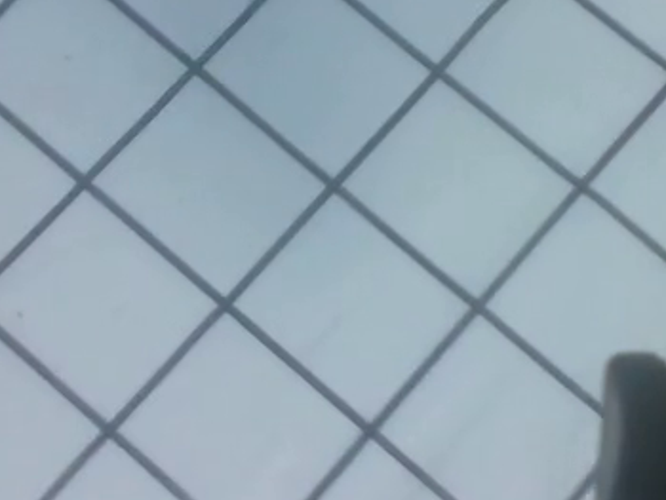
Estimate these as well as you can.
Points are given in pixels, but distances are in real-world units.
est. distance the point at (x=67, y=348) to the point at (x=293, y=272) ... 0.061 m
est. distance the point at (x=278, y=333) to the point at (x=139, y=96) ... 0.077 m
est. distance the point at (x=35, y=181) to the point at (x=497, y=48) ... 0.130 m
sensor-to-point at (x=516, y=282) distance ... 0.301 m
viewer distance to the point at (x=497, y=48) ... 0.317 m
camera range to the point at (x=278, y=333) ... 0.303 m
